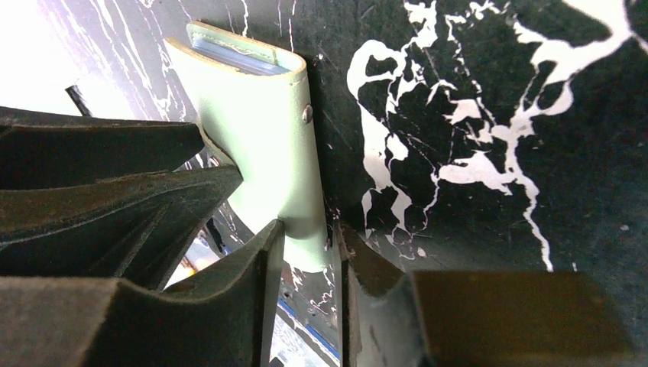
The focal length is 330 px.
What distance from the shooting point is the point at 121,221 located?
0.108 m

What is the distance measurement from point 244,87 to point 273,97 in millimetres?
11

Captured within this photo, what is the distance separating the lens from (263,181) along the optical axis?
0.139 m

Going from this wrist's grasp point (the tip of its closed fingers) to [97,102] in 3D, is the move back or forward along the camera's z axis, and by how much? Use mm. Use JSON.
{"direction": "forward", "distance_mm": 299}

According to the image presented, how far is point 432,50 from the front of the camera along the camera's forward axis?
2.93 inches

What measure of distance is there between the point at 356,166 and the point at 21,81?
0.632 meters

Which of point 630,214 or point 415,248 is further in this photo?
point 415,248

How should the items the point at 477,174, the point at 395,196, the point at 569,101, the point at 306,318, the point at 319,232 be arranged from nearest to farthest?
1. the point at 569,101
2. the point at 477,174
3. the point at 395,196
4. the point at 319,232
5. the point at 306,318

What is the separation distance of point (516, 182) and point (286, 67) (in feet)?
0.250

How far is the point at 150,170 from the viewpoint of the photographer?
0.496 feet

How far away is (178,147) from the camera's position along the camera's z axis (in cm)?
15.6

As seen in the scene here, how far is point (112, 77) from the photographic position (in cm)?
30.1

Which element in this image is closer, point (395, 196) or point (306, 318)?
point (395, 196)

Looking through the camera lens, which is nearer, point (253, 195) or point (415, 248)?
point (415, 248)

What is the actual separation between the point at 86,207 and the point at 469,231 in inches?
4.38

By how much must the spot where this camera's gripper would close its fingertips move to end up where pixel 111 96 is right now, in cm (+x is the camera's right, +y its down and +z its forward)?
(-22.6, -11.6, 21.0)

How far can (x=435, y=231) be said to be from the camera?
108 mm

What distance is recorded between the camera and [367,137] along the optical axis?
10.6 centimetres

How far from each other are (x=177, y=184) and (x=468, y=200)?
0.099 meters

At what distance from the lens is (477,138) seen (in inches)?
3.11

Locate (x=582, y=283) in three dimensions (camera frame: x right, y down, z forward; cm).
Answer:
(2.7, 1.0, 3.4)

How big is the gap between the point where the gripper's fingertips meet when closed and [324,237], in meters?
0.010

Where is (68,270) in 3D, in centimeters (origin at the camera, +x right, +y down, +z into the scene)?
(-7.8, 2.5, 10.0)

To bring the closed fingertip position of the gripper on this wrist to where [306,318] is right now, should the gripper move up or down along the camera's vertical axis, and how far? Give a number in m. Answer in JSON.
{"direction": "down", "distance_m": 0.103}

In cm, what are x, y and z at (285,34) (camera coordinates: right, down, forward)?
(-1.3, -4.9, 10.6)

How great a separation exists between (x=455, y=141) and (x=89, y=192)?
0.106 meters

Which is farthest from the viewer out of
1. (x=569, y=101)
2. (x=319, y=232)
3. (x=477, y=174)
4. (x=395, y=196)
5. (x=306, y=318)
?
(x=306, y=318)
